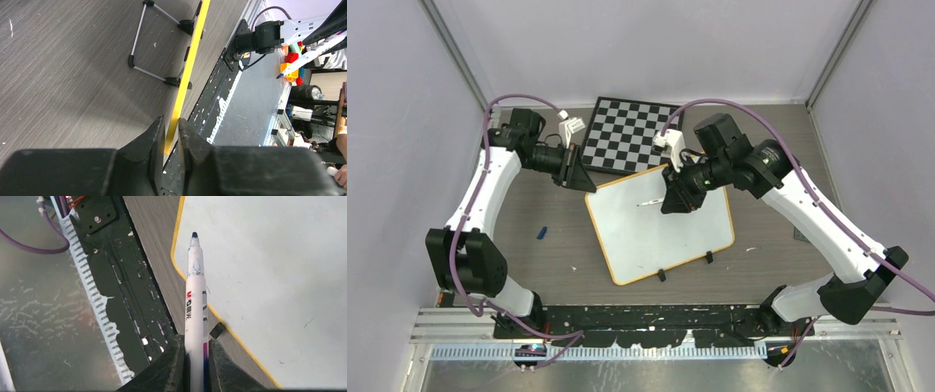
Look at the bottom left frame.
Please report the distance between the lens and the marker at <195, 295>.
Approximately 0.130 meters.
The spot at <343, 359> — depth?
0.276 meters, roughly.
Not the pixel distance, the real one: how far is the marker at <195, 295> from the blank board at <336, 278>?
Around 0.160 meters, point to point.
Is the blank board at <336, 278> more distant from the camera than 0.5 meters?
No
